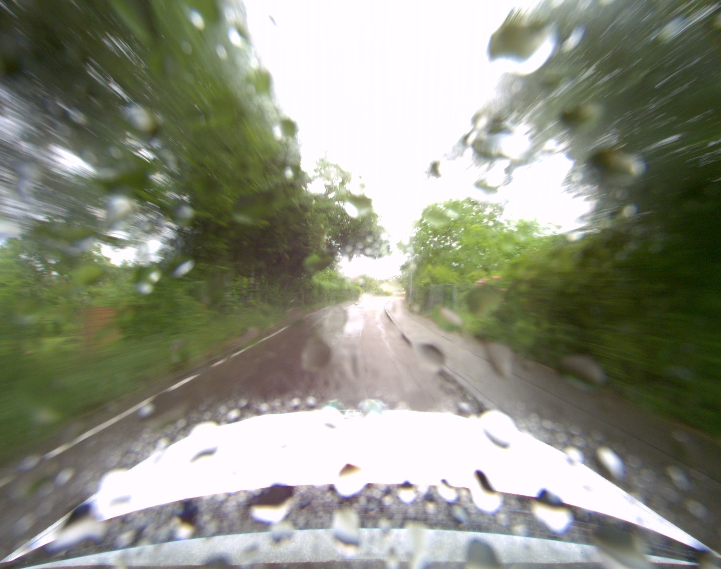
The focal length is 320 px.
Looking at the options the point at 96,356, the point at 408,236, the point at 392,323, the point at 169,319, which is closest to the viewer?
the point at 96,356

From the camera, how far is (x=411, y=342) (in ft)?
28.0

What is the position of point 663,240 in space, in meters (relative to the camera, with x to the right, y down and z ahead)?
(3.28, -0.47, 3.62)

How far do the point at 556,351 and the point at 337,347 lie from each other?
4910 millimetres

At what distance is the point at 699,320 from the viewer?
10.6ft

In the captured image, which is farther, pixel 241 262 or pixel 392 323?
pixel 392 323

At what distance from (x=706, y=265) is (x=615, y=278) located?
1.11m

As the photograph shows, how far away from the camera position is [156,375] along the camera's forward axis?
513 cm

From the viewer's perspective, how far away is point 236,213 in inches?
269

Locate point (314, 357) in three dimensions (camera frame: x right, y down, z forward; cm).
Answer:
(-104, 163, 715)

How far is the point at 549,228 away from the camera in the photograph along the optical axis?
365 cm

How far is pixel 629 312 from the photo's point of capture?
4.10 metres

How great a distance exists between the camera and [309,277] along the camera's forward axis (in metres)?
20.7

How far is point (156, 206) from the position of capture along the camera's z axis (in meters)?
6.20

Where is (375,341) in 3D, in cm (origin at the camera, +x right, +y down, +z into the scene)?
(40, 162, 930)

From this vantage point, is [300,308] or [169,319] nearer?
[169,319]

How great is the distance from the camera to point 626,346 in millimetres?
4122

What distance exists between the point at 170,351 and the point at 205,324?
5.34 feet

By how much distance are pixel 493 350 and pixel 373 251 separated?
1112cm

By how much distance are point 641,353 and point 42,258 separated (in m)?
7.99

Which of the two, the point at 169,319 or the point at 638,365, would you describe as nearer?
the point at 638,365

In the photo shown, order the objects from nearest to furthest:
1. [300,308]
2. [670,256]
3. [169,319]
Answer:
[670,256] < [169,319] < [300,308]

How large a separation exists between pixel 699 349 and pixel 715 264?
2.57ft
